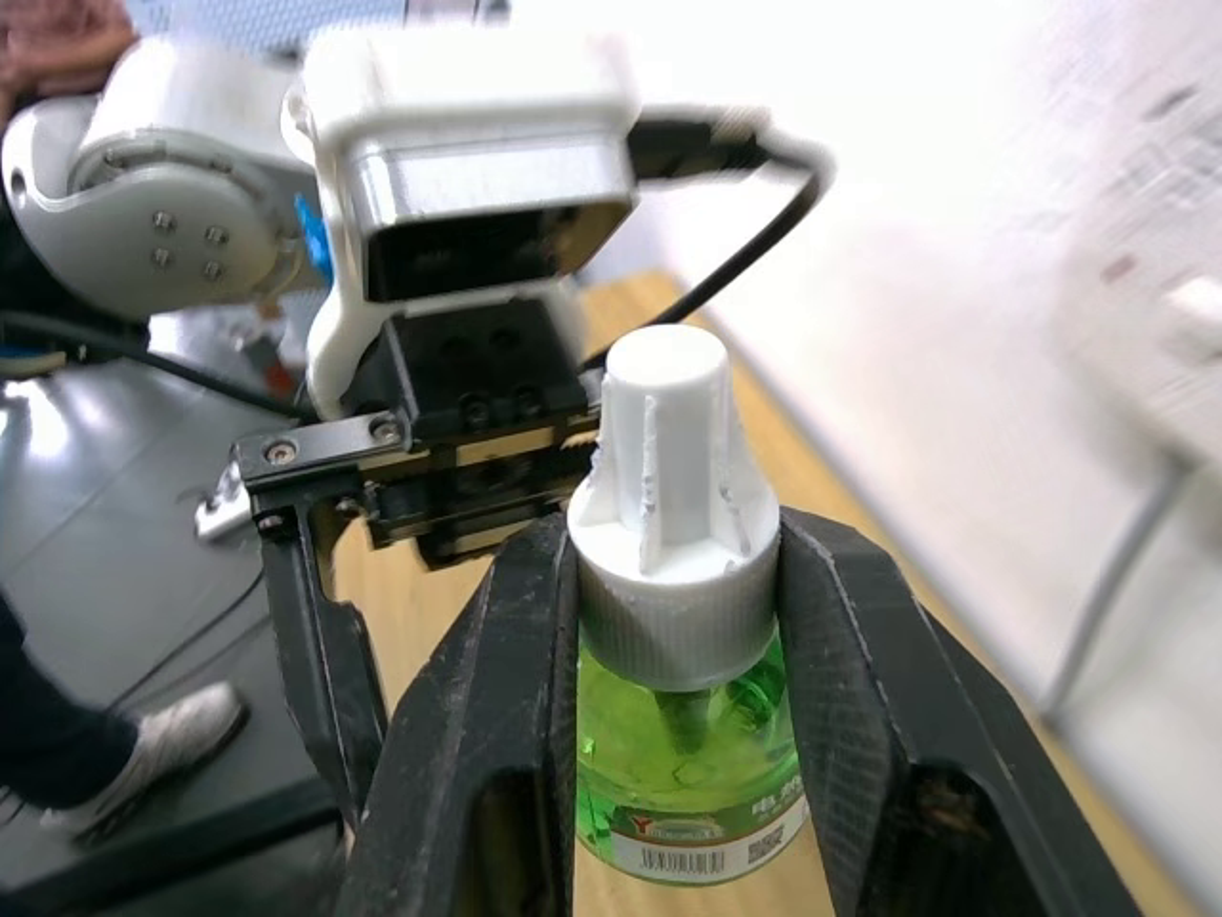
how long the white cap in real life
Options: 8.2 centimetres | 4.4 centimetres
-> 4.4 centimetres
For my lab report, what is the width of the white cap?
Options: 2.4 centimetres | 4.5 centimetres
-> 2.4 centimetres
